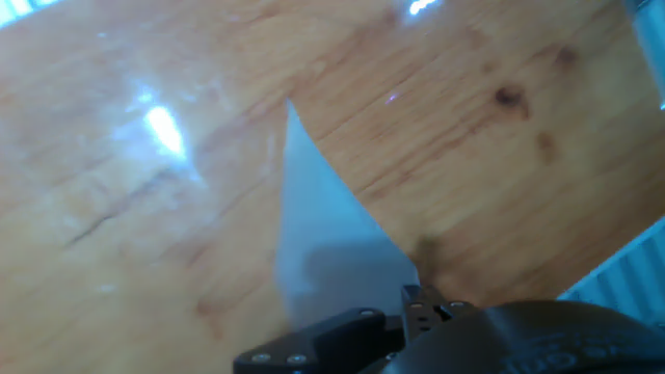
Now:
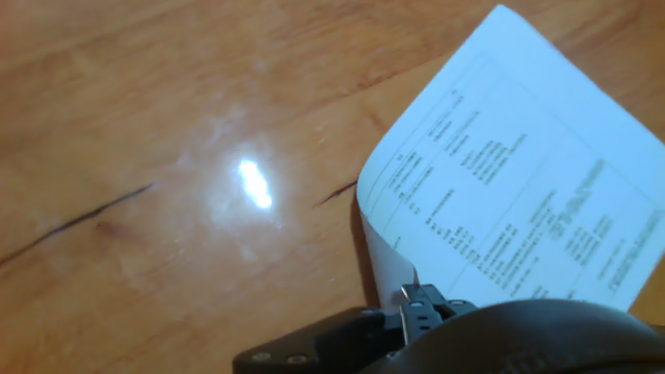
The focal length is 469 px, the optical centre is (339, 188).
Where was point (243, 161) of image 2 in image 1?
out of view
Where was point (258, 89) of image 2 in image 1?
out of view
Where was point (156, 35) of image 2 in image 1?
out of view
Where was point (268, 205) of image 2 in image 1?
out of view
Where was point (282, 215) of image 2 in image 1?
out of view
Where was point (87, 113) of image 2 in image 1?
out of view
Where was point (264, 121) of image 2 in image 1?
out of view
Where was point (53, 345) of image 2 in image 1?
out of view
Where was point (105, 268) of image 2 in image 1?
out of view
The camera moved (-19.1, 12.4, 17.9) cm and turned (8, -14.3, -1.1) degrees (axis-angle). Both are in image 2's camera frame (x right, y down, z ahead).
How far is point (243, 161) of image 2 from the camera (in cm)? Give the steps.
Same point in image 1: out of view, so can't triangulate
Estimated depth ≈ 30.6 cm
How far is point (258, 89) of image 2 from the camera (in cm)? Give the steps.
Same point in image 1: out of view, so can't triangulate
Estimated depth ≈ 31.6 cm
